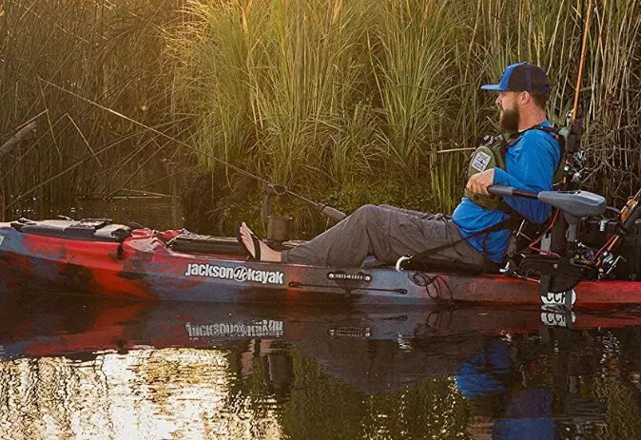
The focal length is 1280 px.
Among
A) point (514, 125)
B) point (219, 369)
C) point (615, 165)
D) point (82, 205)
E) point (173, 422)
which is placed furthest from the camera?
point (82, 205)

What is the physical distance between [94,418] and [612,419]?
194 centimetres

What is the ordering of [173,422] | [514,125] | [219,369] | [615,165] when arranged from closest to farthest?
[173,422]
[219,369]
[514,125]
[615,165]

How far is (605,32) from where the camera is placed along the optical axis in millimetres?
9535

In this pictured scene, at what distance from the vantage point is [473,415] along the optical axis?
4862mm

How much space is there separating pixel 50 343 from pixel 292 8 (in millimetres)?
4456

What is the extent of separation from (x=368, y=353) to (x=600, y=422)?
1.57 metres

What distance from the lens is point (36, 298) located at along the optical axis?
7.73m

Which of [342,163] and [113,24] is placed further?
[113,24]

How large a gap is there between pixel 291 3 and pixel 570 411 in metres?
5.77

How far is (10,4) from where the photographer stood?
1007 cm

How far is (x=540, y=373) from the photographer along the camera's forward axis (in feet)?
18.5

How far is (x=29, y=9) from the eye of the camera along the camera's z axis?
402 inches

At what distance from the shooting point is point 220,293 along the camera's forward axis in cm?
747

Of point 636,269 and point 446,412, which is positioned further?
point 636,269

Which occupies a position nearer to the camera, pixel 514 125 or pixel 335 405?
pixel 335 405

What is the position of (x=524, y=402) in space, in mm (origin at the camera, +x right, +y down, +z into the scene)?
(809, 724, 5090)

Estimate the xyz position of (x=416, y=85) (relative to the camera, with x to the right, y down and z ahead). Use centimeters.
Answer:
(75, -106, 1001)

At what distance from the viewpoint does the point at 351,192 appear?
10.2 m

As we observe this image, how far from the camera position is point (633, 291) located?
7.17 m

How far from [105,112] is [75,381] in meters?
6.50

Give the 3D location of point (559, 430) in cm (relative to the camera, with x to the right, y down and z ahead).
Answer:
(86, 76, 464)

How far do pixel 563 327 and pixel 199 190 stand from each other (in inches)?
212
